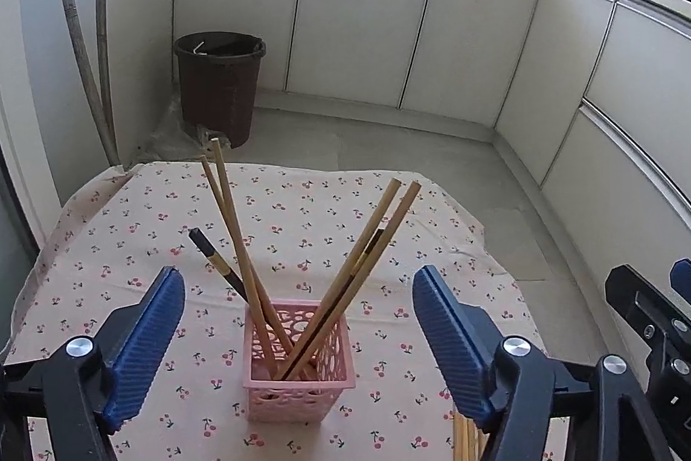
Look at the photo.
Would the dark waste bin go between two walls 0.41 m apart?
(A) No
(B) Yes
(B)
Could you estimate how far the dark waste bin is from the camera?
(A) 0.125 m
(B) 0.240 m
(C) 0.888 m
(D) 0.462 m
(C)
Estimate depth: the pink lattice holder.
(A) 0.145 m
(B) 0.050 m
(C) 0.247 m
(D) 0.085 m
(C)
